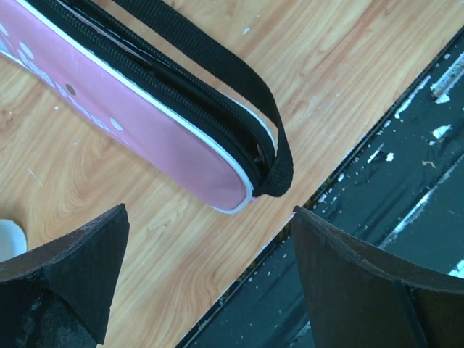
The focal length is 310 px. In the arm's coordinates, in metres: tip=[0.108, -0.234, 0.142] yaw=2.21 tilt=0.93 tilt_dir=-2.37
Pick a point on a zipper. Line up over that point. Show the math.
Zipper: pixel (259, 156)
Going straight down, the gripper lands at: (230, 202)
Error right in the image: about 0.023 m
Error up in the image: about 0.035 m
Image right, in the arm's axes = (cos(yaw), sin(yaw)) = (cos(2.21), sin(2.21)) = (-0.597, 0.803)
Image up, in the arm's axes = (-sin(yaw), cos(yaw)) = (-0.803, -0.597)
Move = error right * image right + error up * image up = 0.023 * (-0.597, 0.803) + 0.035 * (-0.803, -0.597) = (-0.042, -0.002) m
New position = tip + move = (0.108, -0.234) + (-0.042, -0.002) = (0.066, -0.236) m
Length of the move = sqrt((-0.042)^2 + (-0.002)^2) = 0.042 m
Lined up already (within 0.02 m)? 0.042 >= 0.02, so no
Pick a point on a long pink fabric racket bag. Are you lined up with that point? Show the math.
Long pink fabric racket bag: pixel (195, 133)
Going straight down, the gripper lands at: (230, 202)
Error right in the image: about -0.021 m
Error up in the image: about 0.049 m
Image right, in the arm's axes = (cos(yaw), sin(yaw)) = (cos(2.21), sin(2.21)) = (-0.597, 0.803)
Image up, in the arm's axes = (-sin(yaw), cos(yaw)) = (-0.803, -0.597)
Move = error right * image right + error up * image up = -0.021 * (-0.597, 0.803) + 0.049 * (-0.803, -0.597) = (-0.027, -0.046) m
New position = tip + move = (0.108, -0.234) + (-0.027, -0.046) = (0.081, -0.280) m
Length of the move = sqrt((-0.027)^2 + (-0.046)^2) = 0.053 m
Lined up (within 0.02 m)? 0.053 >= 0.02, so no
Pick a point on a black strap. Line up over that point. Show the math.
Black strap: pixel (159, 16)
Going straight down, the gripper lands at: (230, 202)
Error right in the image: about -0.069 m
Error up in the image: about 0.166 m
Image right, in the arm's axes = (cos(yaw), sin(yaw)) = (cos(2.21), sin(2.21)) = (-0.597, 0.803)
Image up, in the arm's axes = (-sin(yaw), cos(yaw)) = (-0.803, -0.597)
Move = error right * image right + error up * image up = -0.069 * (-0.597, 0.803) + 0.166 * (-0.803, -0.597) = (-0.092, -0.155) m
New position = tip + move = (0.108, -0.234) + (-0.092, -0.155) = (0.016, -0.389) m
Length of the move = sqrt((-0.092)^2 + (-0.155)^2) = 0.180 m
Lined up already (within 0.02 m)? 0.180 >= 0.02, so no
